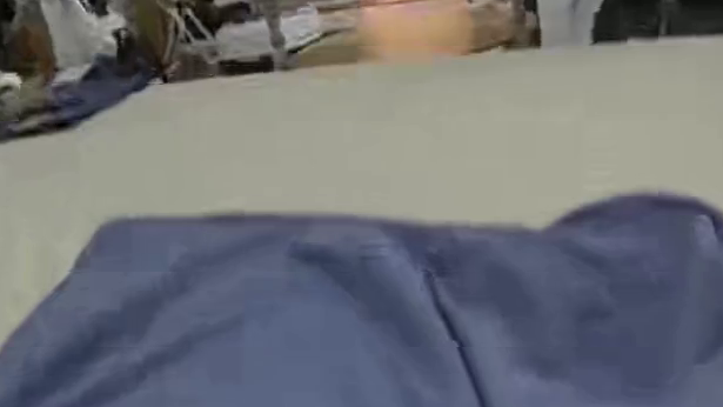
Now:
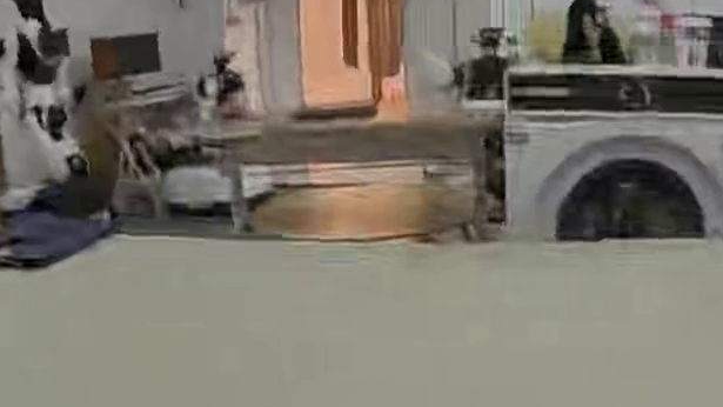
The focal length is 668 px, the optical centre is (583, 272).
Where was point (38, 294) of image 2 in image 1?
[69, 149]
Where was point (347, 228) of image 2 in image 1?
[388, 57]
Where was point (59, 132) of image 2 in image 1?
[102, 8]
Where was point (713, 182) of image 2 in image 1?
out of view
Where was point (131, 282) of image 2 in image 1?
[155, 123]
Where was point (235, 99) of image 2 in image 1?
out of view
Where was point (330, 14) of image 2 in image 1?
out of view
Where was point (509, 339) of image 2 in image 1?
[512, 131]
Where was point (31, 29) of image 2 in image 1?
out of view
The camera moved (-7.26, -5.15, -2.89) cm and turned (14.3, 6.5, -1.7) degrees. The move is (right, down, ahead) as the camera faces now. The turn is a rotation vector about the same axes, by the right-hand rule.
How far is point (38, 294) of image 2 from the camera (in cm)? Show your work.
Same point in image 1: (69, 149)
Lens distortion: too large to triangulate
Depth by eye ≈ 79.8 cm
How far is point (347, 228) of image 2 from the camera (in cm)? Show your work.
Same point in image 1: (388, 57)
Lens distortion: too large to triangulate
Depth by eye ≈ 174.7 cm
